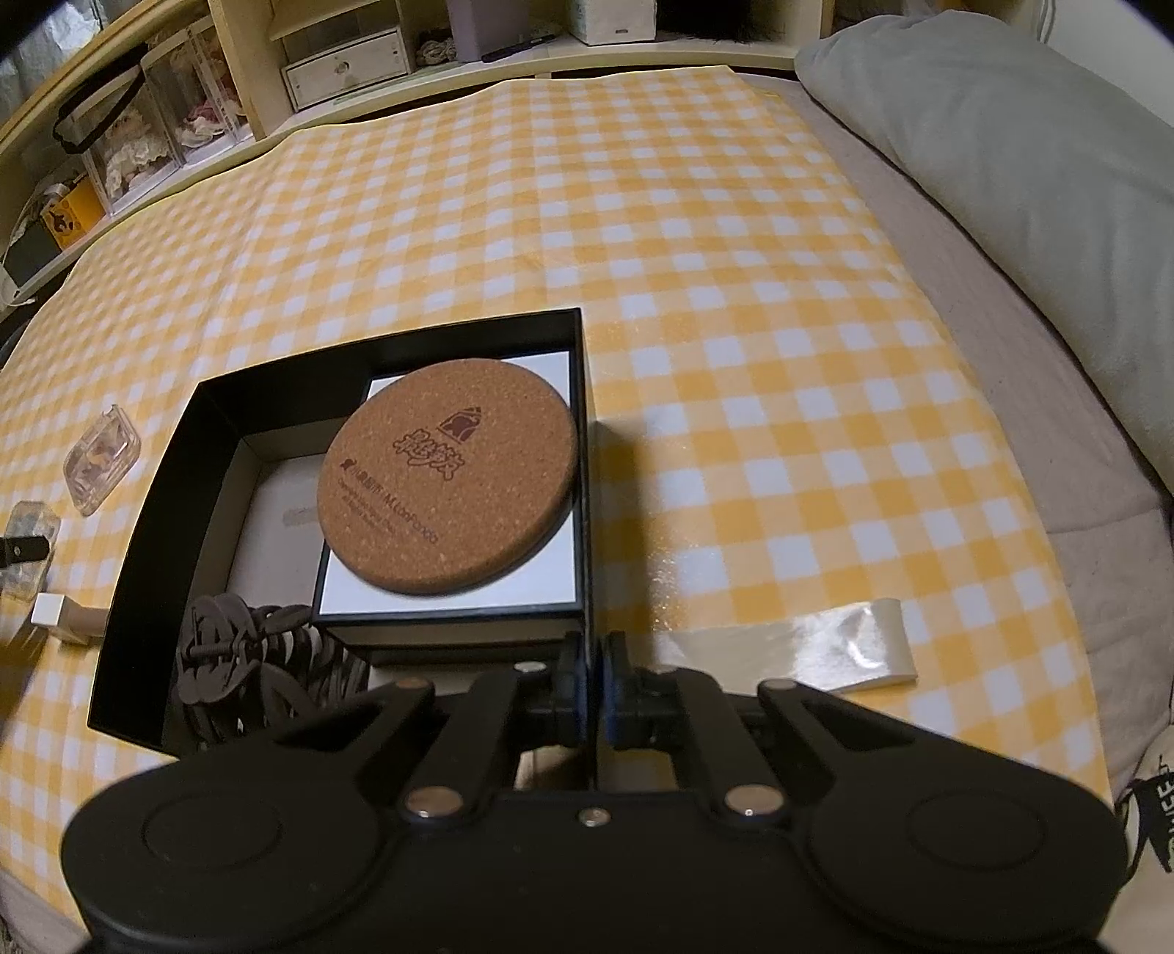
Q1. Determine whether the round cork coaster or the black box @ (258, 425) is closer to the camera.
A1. round cork coaster

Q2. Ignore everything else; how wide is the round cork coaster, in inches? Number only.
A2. 3.7

